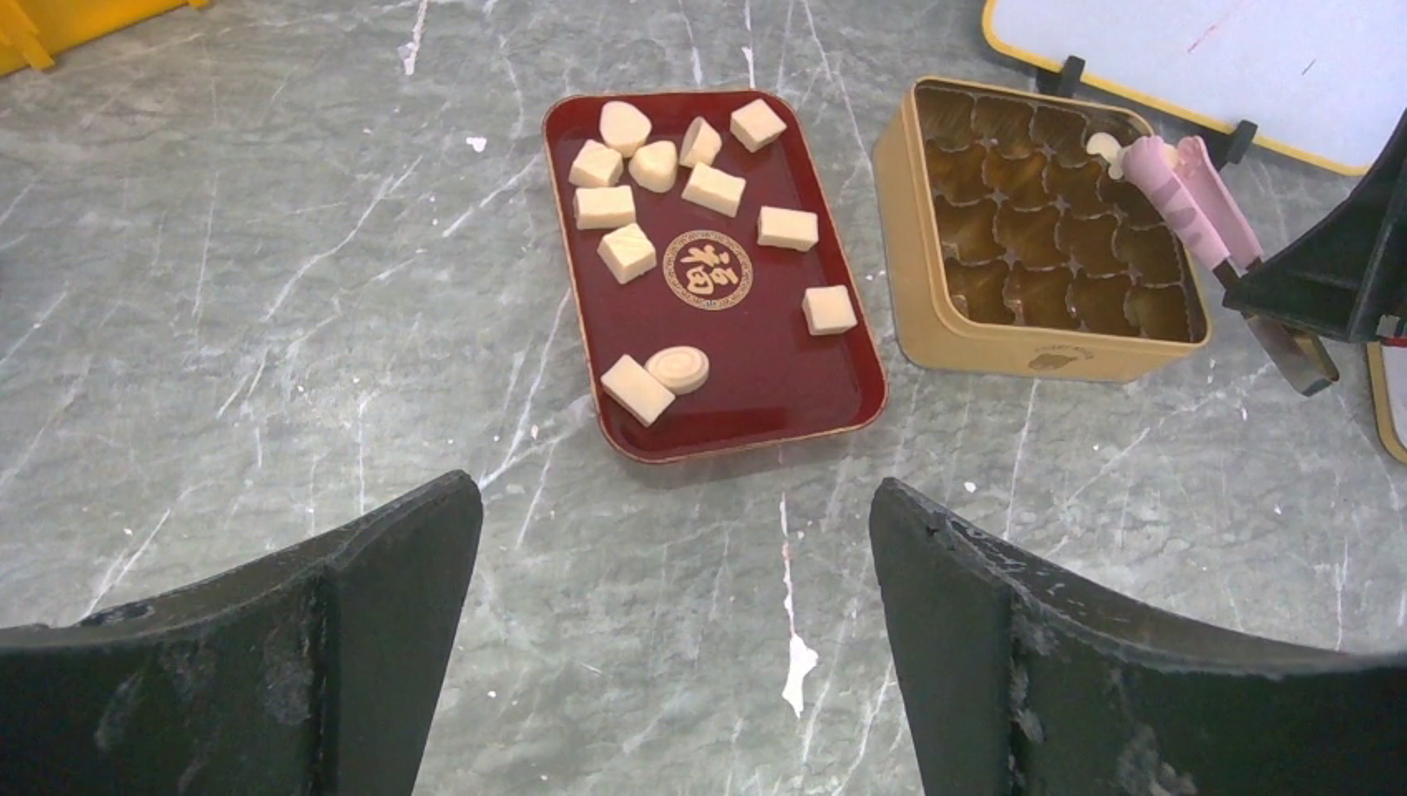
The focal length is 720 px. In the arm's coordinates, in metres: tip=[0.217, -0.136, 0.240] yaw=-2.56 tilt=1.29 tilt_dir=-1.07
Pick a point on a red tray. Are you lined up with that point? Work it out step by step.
Red tray: at (798, 385)
Going straight down, the gripper lands at: (565, 607)
Offset right in the picture ≈ 0.123 m
Offset up in the picture ≈ 0.129 m
Picture right, in the arm's axes = (cos(yaw), sin(yaw)) = (cos(-2.56), sin(-2.56)) = (-0.836, -0.549)
Picture up, in the arm's axes = (-sin(yaw), cos(yaw)) = (0.549, -0.836)
Move = offset right · picture right + offset up · picture up = 0.123 · (-0.836, -0.549) + 0.129 · (0.549, -0.836) = (-0.032, -0.175) m
Goal = tip + move = (0.217, -0.136) + (-0.032, -0.175) = (0.185, -0.311) m
Distance to move = √((-0.032)² + (-0.175)²) = 0.178 m
Lined up (within 0.02 m)? 0.178 ≥ 0.02, so no
